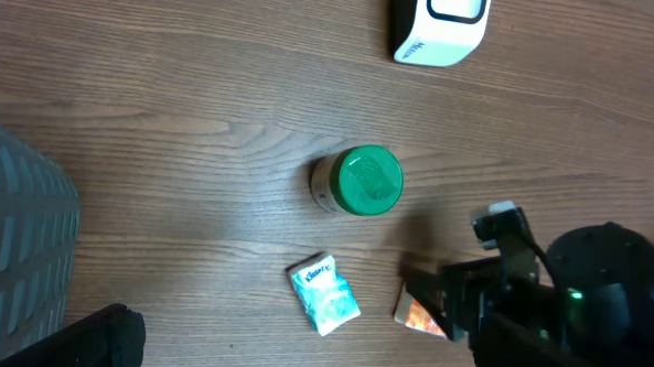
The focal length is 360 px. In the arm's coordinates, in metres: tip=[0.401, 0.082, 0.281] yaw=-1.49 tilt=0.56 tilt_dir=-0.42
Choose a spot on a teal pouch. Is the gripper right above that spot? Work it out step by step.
Teal pouch: at (321, 287)
Going straight down, the gripper lands at: (223, 237)
Gap right in the image: about 0.097 m
Gap up in the image: about -0.049 m
Image right, in the arm's axes = (cos(yaw), sin(yaw)) = (cos(-1.49), sin(-1.49)) = (0.081, -0.997)
Image up, in the arm's axes = (-sin(yaw), cos(yaw)) = (0.997, 0.081)
Move = gap right * image right + gap up * image up = 0.097 * (0.081, -0.997) + (-0.049) * (0.997, 0.081) = (-0.041, -0.101) m
Goal = tip + move = (0.401, 0.082) + (-0.041, -0.101) = (0.360, -0.019) m
Distance to move = sqrt((-0.041)^2 + (-0.101)^2) = 0.109 m
Lined up (within 0.02 m)? 0.109 >= 0.02, so no
